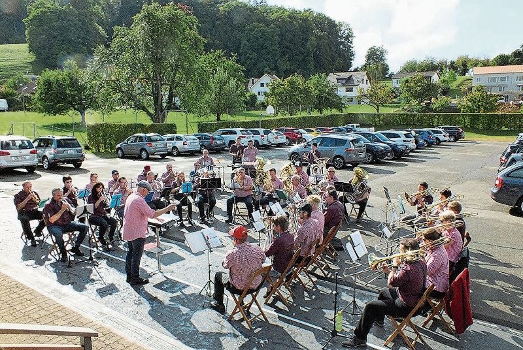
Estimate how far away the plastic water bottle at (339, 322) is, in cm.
598.0
